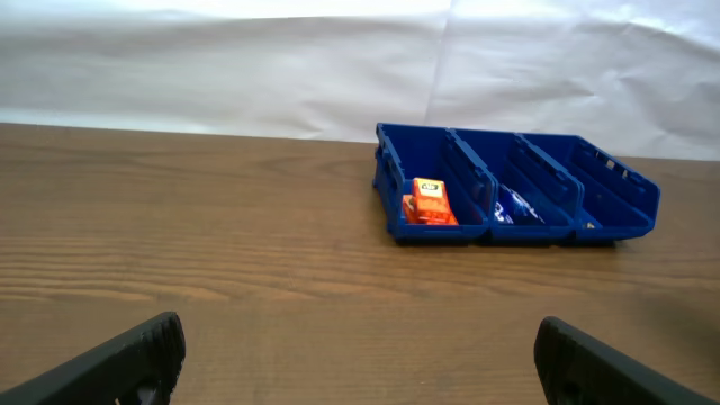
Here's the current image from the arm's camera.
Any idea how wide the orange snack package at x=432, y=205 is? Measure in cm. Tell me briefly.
About 4 centimeters, judging by the image.
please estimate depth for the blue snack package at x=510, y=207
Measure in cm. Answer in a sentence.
The depth is 43 centimeters.
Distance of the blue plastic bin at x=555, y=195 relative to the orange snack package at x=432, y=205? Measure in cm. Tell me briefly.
Approximately 15 centimeters.
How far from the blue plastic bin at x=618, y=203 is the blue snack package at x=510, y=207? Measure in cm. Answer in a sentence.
I'd say 13 centimeters.
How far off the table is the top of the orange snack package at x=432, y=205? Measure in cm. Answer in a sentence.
It reaches 5 centimeters.
